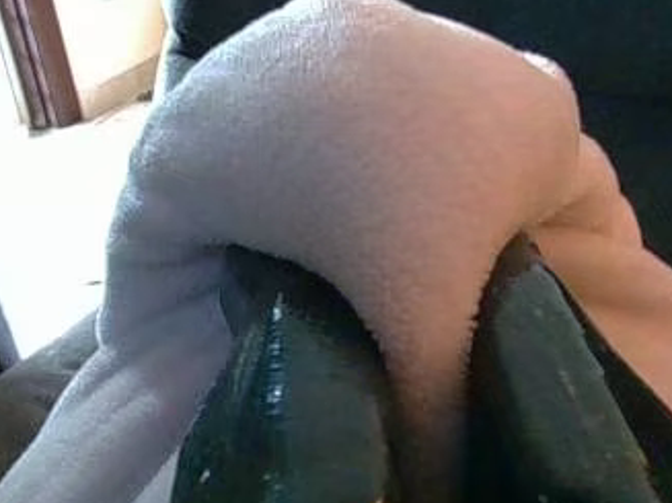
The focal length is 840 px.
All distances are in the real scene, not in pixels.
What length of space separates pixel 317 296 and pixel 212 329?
0.111 feet

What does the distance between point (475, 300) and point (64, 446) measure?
0.210 ft

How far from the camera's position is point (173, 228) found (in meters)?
0.095

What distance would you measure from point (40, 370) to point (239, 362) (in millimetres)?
562

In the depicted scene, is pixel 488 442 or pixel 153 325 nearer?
pixel 488 442

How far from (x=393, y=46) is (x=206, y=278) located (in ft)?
0.121

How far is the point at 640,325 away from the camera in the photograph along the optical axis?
108 millimetres

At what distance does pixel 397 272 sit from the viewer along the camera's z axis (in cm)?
6.9

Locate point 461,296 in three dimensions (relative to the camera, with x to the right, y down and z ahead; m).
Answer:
(0.010, 0.004, 0.069)

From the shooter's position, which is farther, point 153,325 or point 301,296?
point 153,325

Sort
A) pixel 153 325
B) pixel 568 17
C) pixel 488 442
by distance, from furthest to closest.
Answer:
pixel 568 17 → pixel 153 325 → pixel 488 442

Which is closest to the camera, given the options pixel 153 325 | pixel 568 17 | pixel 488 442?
pixel 488 442

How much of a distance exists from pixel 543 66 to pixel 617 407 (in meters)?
0.055

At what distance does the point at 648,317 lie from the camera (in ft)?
0.362

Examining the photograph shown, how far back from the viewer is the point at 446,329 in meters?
0.068

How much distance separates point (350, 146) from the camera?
7.5 cm

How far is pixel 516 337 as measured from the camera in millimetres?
64

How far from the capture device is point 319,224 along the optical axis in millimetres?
74

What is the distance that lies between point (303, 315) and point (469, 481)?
0.019m

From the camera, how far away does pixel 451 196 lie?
0.073m

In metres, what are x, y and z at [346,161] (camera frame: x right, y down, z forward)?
(0.001, -0.008, 0.074)

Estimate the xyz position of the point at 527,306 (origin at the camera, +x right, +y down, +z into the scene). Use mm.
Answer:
(15, 4, 67)
